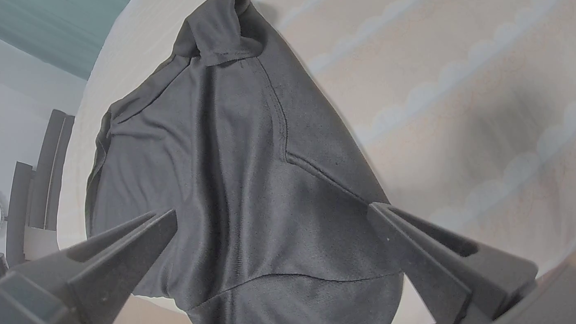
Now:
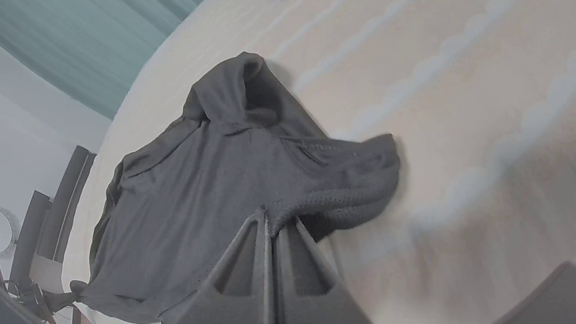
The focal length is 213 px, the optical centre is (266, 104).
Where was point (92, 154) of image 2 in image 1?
[70, 116]
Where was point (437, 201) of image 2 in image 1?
[399, 107]
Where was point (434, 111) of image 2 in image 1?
[398, 41]
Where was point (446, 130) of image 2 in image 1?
[407, 54]
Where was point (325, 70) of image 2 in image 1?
[308, 8]
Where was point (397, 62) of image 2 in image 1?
[370, 3]
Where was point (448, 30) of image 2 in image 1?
out of view
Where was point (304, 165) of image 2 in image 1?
[291, 83]
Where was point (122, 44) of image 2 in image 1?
out of view
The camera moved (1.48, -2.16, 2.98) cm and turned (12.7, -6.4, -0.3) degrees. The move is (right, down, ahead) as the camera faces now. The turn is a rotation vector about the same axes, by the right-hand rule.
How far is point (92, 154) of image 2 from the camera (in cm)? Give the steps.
In image 1: (70, 116)
Lens distortion: too large to triangulate
Estimated depth: about 193.0 cm
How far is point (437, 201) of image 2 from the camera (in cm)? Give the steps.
In image 1: (399, 107)
Lens distortion: too large to triangulate
Estimated depth: about 8.8 cm
